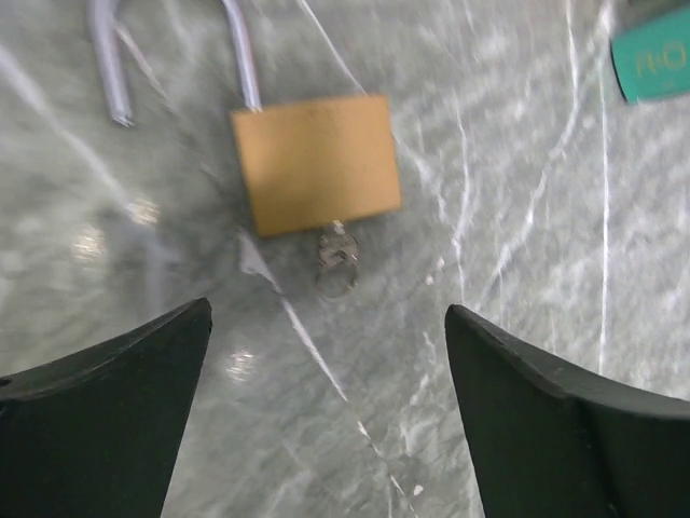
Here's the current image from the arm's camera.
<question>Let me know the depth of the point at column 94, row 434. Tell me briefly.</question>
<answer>It's about 3.2 inches away.</answer>
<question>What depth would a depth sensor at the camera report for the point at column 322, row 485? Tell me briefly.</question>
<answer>About 8.5 inches from the camera.</answer>
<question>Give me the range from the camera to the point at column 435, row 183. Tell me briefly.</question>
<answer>8.3 inches, roughly.</answer>
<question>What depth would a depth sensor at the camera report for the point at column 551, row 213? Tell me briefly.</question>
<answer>Around 9.5 inches.</answer>
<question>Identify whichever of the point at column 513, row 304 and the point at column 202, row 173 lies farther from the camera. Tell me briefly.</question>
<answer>the point at column 513, row 304</answer>
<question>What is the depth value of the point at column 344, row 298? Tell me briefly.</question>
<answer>About 8.1 inches from the camera.</answer>
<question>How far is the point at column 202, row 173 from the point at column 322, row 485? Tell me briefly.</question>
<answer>Roughly 6.5 inches.</answer>
